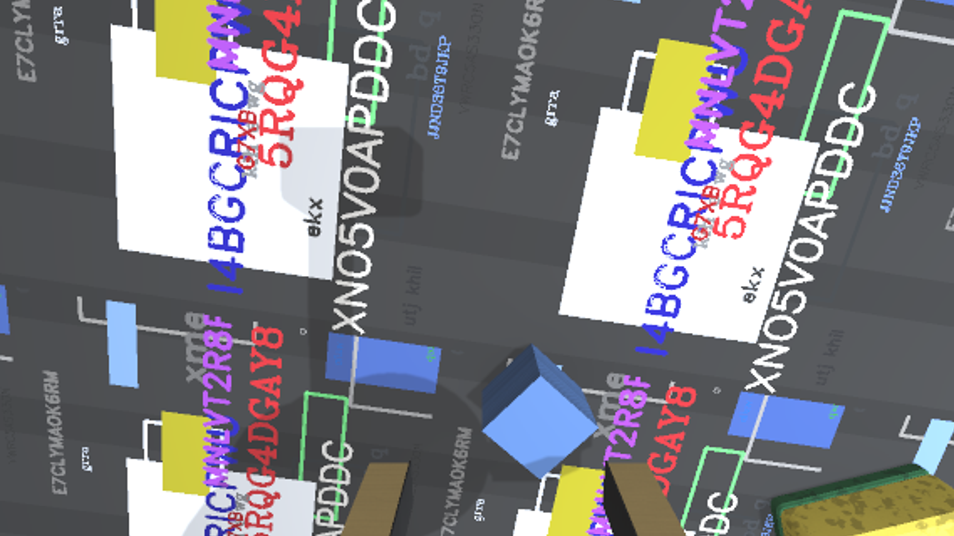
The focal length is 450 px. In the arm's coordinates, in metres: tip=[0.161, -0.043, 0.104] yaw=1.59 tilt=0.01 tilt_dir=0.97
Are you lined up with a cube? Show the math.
Cube: at (535, 412)
Going straight down, the gripper lands at: (502, 420)
Error right in the image ≈ 0.009 m
Error up in the image ≈ 0.021 m
Image right, in the arm's axes = (cos(yaw), sin(yaw)) = (cos(1.59), sin(1.59)) = (-0.019, 1.000)
Image up, in the arm's axes = (-sin(yaw), cos(yaw)) = (-1.000, -0.019)
Move = error right * image right + error up * image up = 0.009 * (-0.019, 1.000) + 0.021 * (-1.000, -0.019) = (-0.021, 0.009) m
Goal = tip + move = (0.161, -0.043) + (-0.021, 0.009) = (0.140, -0.034) m
Length of the move = sqrt((-0.021)^2 + 0.009^2) = 0.023 m
Lined up (within 0.02 m)? 0.023 >= 0.02, so no
